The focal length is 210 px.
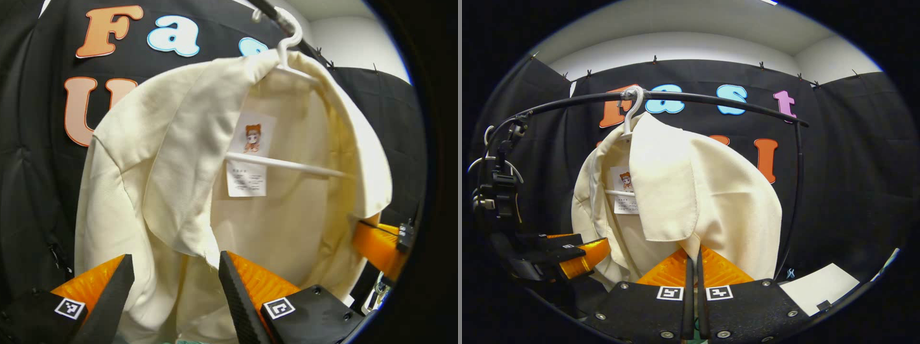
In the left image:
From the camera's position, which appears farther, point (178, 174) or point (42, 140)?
point (42, 140)

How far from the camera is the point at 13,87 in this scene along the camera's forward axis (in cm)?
40.1

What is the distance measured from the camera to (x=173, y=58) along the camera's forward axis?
25.63 inches

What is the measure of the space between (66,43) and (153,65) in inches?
15.78

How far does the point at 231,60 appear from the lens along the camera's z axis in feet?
0.484

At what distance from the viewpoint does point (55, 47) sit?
0.453 metres

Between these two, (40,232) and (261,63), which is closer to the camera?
(261,63)

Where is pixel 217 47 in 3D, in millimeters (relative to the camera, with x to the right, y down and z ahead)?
(-13, -574, 710)

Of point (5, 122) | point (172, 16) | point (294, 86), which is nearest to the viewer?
point (294, 86)

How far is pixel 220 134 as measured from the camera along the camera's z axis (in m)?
0.139

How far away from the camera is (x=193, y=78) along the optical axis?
14.3 cm

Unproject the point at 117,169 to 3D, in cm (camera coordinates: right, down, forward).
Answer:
(-8.2, -0.2, 13.6)

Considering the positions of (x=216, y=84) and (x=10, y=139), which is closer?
(x=216, y=84)

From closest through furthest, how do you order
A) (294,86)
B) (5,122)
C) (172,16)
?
(294,86) < (5,122) < (172,16)

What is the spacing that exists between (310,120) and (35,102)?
0.896 metres

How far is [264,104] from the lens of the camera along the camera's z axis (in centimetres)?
18.2

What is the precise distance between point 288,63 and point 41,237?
3.652 feet

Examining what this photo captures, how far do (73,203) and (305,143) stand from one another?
0.839 metres

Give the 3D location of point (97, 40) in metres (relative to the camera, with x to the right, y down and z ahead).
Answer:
(-0.457, -0.581, 0.514)

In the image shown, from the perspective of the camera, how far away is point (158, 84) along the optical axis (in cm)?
14.4

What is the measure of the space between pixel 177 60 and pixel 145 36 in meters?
0.175

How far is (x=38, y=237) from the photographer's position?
60.0 centimetres

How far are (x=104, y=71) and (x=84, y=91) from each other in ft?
0.369
